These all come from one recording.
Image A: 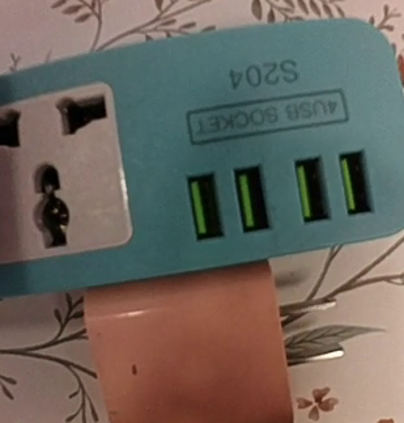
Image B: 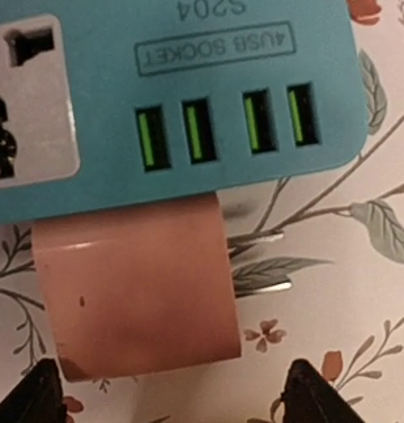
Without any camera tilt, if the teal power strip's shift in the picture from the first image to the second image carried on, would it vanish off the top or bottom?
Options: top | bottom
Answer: top
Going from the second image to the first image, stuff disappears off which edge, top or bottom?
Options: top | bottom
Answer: bottom
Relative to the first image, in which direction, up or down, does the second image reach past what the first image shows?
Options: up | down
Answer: down
